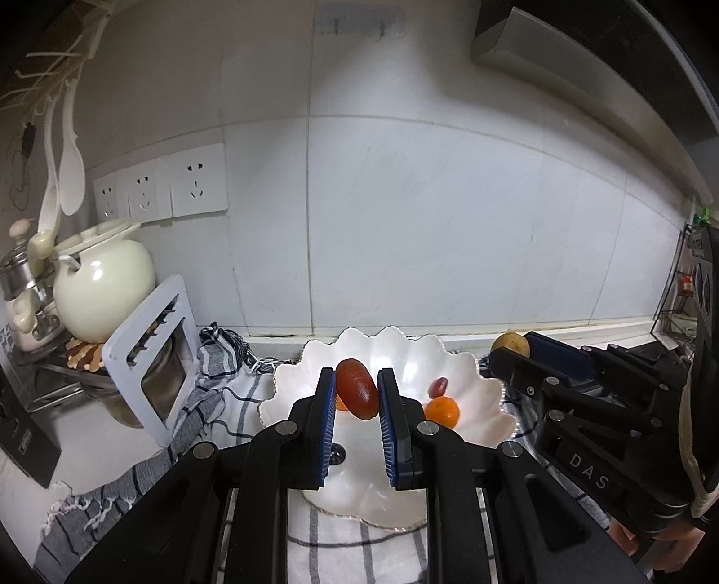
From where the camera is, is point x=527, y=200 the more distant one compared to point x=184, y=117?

yes

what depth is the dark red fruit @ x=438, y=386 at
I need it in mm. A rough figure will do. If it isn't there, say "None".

The dark red fruit @ x=438, y=386 sits about 360 millimetres away.

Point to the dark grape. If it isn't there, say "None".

x=337, y=453

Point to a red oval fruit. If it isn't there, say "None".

x=357, y=388

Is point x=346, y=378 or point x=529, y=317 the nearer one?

Looks like point x=346, y=378.

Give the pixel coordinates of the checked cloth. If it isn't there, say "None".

x=234, y=395

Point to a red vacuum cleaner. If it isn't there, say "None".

None

